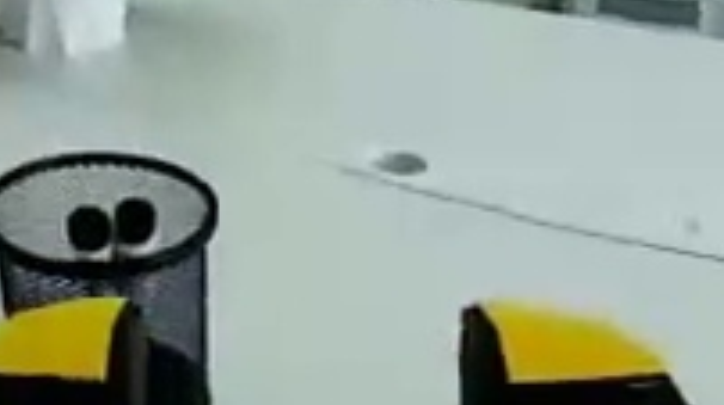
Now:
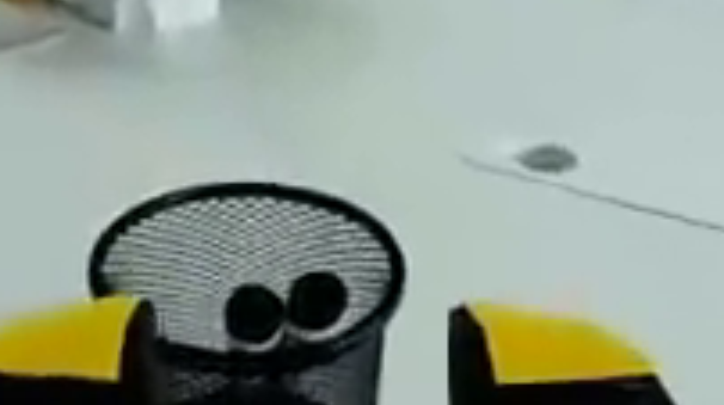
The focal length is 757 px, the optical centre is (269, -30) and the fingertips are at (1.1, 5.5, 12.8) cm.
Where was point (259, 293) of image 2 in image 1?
[92, 214]
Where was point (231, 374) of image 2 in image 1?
[77, 280]
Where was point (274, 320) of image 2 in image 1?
[105, 237]
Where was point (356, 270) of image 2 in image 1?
[187, 219]
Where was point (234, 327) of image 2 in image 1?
[78, 243]
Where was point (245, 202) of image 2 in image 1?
[105, 168]
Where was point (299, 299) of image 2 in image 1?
[121, 219]
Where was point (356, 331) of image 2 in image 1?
[176, 250]
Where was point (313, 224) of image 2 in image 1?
[159, 185]
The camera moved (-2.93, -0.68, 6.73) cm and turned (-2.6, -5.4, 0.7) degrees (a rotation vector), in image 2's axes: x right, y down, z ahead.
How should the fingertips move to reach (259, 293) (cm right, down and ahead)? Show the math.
In image 1: (92, 214)
Lens distortion: large, but it has little effect on this depth
With the camera's turn undone = (92, 214) rotated by (2.6, 5.4, -0.7) degrees = (170, 174)
Parallax in y = 174 − 293 = -119 px
Pixels from centre = 174 − (-30) = 204 px
Depth = (focal length × move down − pixels from centre × move ahead) / parallax = (757 × (-0.68) − 204 × 6.73) / (-119) = (-514.76 − 1372.92) / (-119) = -1887.68 / (-119) = 15.9 cm
Right of the camera ≈ -0.2 cm
Down from the camera ≈ 7.2 cm
Offset = (right, down, depth) − fingertips = (-0.2, 7.2, 15.9) − (1.1, 5.5, 12.8) = (-1.3, 1.7, 3.1) cm
Between the fingers? no
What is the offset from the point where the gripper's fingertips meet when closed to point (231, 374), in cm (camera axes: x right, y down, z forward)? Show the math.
In image 1: (77, 280)
Lens distortion: large, but it has little effect on this depth
With the camera's turn undone = (77, 280) rotated by (2.6, 5.4, -0.7) degrees = (157, 237)
Parallax in y = 237 − 374 = -137 px
Pixels from centre = 237 − (-30) = 267 px
Depth = (focal length × move down − pixels from centre × move ahead) / parallax = (757 × (-0.68) − 267 × 6.73) / (-137) = (-514.76 − 1796.91) / (-137) = -2311.67 / (-137) = 16.9 cm
Right of the camera ≈ -1.0 cm
Down from the camera ≈ 10.1 cm
Offset = (right, down, depth) − fingertips = (-1.0, 10.1, 16.9) − (1.1, 5.5, 12.8) = (-2.1, 4.6, 4.1) cm
Between the fingers? no
